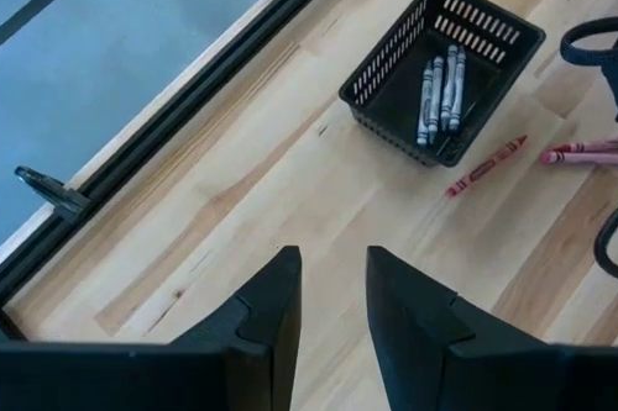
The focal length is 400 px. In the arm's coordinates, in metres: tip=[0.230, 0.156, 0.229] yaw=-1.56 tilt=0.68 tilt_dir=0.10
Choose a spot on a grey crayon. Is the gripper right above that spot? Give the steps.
Grey crayon: pixel (461, 53)
Where the gripper would land: (335, 312)
Gap right in the picture ≈ 0.129 m
Gap up in the picture ≈ 0.240 m
Picture right, in the arm's axes = (cos(yaw), sin(yaw)) = (cos(-1.56), sin(-1.56)) = (0.011, -1.000)
Picture up, in the arm's axes = (-sin(yaw), cos(yaw)) = (1.000, 0.011)
Move = gap right × picture right + gap up × picture up = 0.129 × (0.011, -1.000) + 0.240 × (1.000, 0.011) = (0.241, -0.126) m
Target = tip + move = (0.230, 0.156) + (0.241, -0.126) = (0.471, 0.030) m
Distance to move = √(0.241² + (-0.126)²) = 0.272 m
Lined up (within 0.02 m)? 0.272 ≥ 0.02, so no
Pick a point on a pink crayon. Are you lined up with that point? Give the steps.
Pink crayon: pixel (551, 157)
Where the gripper would land: (335, 312)
Gap right in the picture ≈ 0.197 m
Gap up in the picture ≈ 0.132 m
Picture right, in the arm's axes = (cos(yaw), sin(yaw)) = (cos(-1.56), sin(-1.56)) = (0.011, -1.000)
Picture up, in the arm's axes = (-sin(yaw), cos(yaw)) = (1.000, 0.011)
Move = gap right × picture right + gap up × picture up = 0.197 × (0.011, -1.000) + 0.132 × (1.000, 0.011) = (0.134, -0.196) m
Target = tip + move = (0.230, 0.156) + (0.134, -0.196) = (0.364, -0.040) m
Distance to move = √(0.134² + (-0.196)²) = 0.237 m
Lined up (within 0.02 m)? 0.237 ≥ 0.02, so no
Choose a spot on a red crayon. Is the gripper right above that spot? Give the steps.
Red crayon: pixel (511, 148)
Where the gripper would land: (335, 312)
Gap right in the picture ≈ 0.163 m
Gap up in the picture ≈ 0.141 m
Picture right, in the arm's axes = (cos(yaw), sin(yaw)) = (cos(-1.56), sin(-1.56)) = (0.011, -1.000)
Picture up, in the arm's axes = (-sin(yaw), cos(yaw)) = (1.000, 0.011)
Move = gap right × picture right + gap up × picture up = 0.163 × (0.011, -1.000) + 0.141 × (1.000, 0.011) = (0.143, -0.161) m
Target = tip + move = (0.230, 0.156) + (0.143, -0.161) = (0.373, -0.005) m
Distance to move = √(0.143² + (-0.161)²) = 0.215 m
Lined up (within 0.02 m)? 0.215 ≥ 0.02, so no
